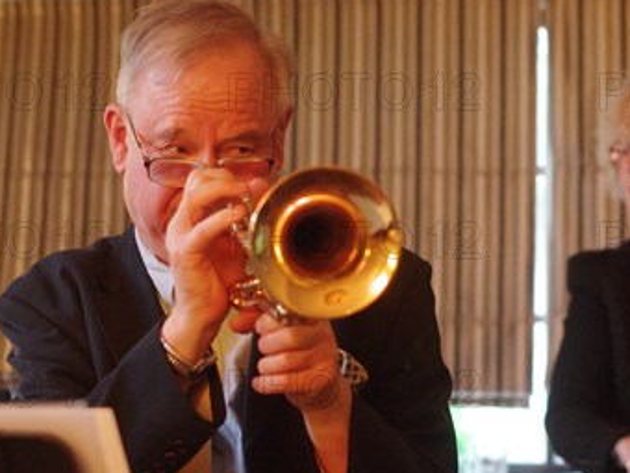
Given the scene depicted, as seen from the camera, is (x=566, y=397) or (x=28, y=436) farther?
(x=566, y=397)

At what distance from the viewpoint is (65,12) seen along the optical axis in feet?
14.3

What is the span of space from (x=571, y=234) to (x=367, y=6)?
2.99 feet

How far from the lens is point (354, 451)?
1.74 meters

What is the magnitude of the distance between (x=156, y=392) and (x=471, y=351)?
2392mm

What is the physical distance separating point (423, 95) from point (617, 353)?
1.30 m

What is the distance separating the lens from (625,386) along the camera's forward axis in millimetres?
3054

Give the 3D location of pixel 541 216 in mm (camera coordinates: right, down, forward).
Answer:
(660, -60, 4040)

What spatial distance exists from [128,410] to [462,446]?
8.13 feet

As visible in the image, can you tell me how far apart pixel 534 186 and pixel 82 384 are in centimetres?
235

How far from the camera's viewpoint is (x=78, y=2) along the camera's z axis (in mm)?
4346

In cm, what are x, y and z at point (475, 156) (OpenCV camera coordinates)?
(47, -23, 408)

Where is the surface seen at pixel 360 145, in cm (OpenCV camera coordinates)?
(13, -27, 415)

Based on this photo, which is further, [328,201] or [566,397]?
[566,397]

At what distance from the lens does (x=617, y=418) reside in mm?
3050

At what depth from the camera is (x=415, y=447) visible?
6.38 ft

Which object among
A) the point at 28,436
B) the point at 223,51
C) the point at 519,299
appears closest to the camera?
the point at 28,436

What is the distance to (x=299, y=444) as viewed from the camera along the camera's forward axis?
1.80m

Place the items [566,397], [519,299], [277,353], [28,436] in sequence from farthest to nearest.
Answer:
[519,299] → [566,397] → [277,353] → [28,436]

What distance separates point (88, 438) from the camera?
1.22 metres

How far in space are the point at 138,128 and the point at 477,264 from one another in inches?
88.7

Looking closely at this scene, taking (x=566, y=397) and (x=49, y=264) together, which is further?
(x=566, y=397)

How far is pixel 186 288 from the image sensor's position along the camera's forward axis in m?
1.68
